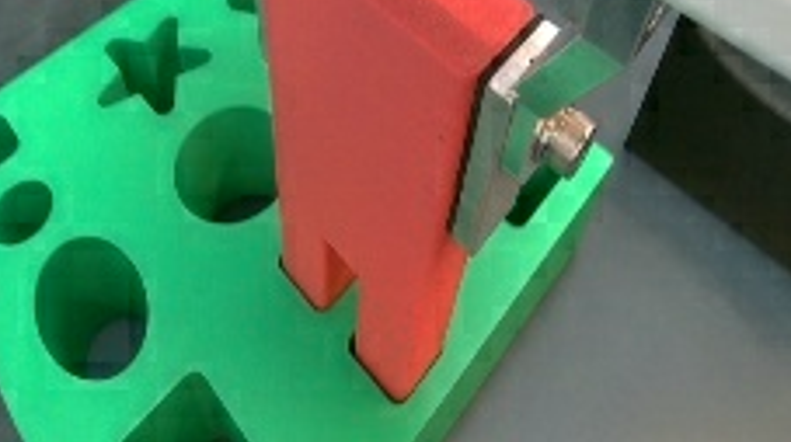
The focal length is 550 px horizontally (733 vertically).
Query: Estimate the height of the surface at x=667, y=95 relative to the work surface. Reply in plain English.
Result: Its height is 3.5 cm.
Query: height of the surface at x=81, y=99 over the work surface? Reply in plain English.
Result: It's 5.0 cm up.
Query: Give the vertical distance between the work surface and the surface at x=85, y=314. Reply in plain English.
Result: Its height is 1.6 cm.
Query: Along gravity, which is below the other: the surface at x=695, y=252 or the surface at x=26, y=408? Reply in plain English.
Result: It's the surface at x=695, y=252.
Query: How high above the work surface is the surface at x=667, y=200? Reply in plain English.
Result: Its height is 0.0 cm.
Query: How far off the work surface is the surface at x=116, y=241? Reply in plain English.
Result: It's 4.9 cm up.
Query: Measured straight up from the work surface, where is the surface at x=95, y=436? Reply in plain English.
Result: Its height is 4.9 cm.
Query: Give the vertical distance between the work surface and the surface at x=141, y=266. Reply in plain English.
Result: It's 4.9 cm up.
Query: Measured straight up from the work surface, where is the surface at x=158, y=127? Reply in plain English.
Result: It's 4.9 cm up.
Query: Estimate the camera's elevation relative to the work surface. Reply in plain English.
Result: The camera is at 22.8 cm.
